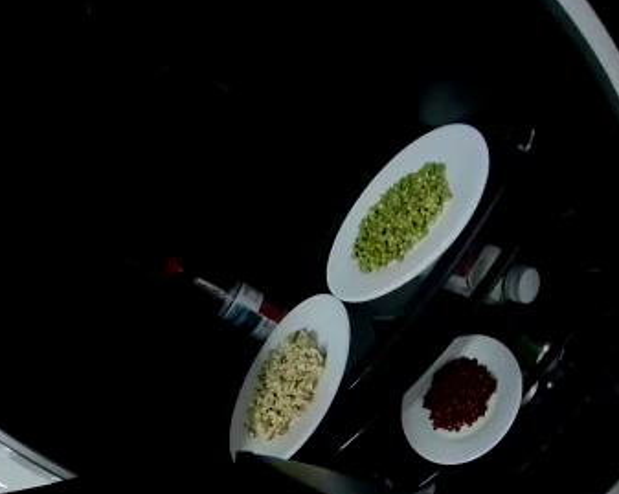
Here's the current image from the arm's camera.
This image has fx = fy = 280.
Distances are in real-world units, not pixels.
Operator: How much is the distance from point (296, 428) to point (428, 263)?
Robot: ~124 millimeters
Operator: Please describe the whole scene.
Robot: Three white plates hold separate piles of food: one green, one pale beige and one dark red. A few bottles or jars are around them, and most of the surroundings are very dark.
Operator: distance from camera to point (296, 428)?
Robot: That's 151 millimeters.
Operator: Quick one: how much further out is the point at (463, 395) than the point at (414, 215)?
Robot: Something like 83 millimeters.
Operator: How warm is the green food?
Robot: I can't tell its temperature from a photo.
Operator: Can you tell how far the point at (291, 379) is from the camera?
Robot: The camera is 190 millimeters from the point at (291, 379).
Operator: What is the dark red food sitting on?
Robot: A white plate
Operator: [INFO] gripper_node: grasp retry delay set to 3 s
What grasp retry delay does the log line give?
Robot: 3 s
